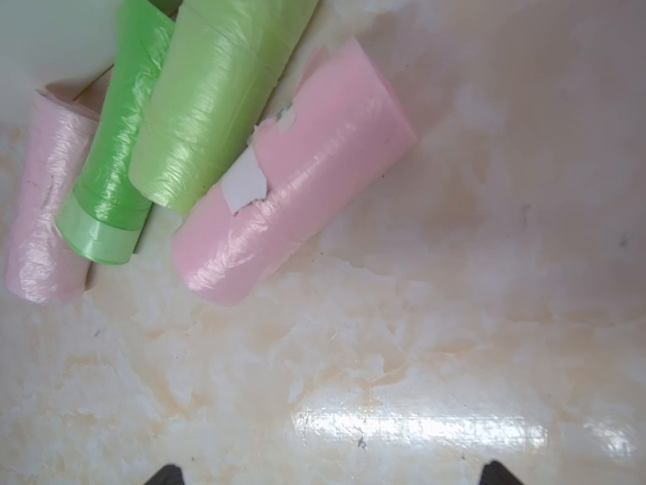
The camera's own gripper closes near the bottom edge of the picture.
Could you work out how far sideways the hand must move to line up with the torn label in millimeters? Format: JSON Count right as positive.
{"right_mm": -37}
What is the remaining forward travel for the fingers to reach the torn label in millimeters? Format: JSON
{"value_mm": 94}
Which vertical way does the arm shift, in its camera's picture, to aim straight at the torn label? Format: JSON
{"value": "up"}
